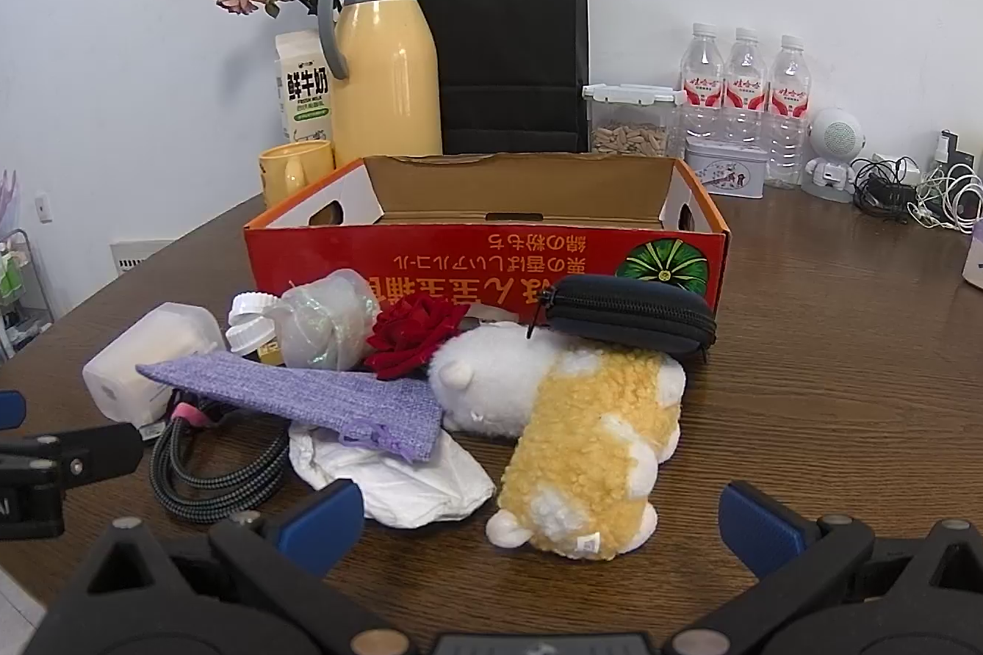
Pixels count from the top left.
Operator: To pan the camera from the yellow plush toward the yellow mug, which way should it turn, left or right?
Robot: Left.
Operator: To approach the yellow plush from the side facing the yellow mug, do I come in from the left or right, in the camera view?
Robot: Left.
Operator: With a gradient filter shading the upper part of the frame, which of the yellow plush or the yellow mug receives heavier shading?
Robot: The yellow mug.
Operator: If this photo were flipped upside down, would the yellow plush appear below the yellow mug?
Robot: No.
